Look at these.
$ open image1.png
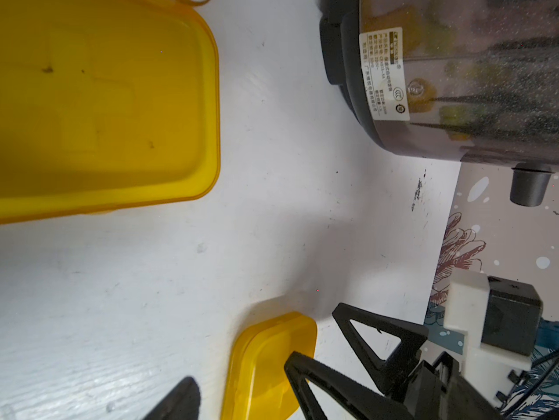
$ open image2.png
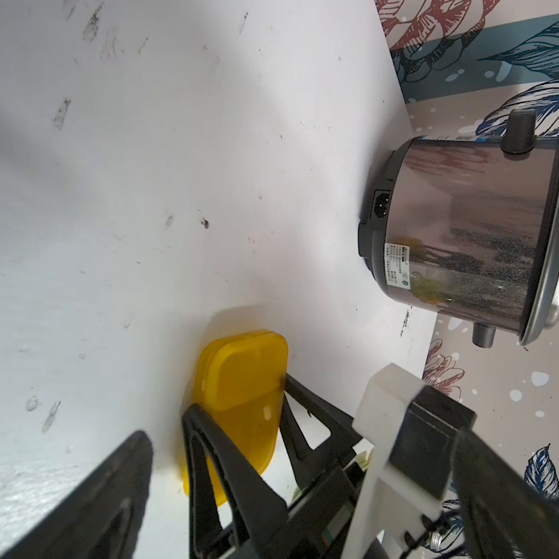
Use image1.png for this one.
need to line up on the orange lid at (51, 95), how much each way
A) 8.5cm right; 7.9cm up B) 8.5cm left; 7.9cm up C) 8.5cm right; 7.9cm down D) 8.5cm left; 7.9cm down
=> B)
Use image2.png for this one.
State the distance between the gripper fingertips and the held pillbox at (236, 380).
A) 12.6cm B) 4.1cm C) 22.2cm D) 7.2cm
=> A)
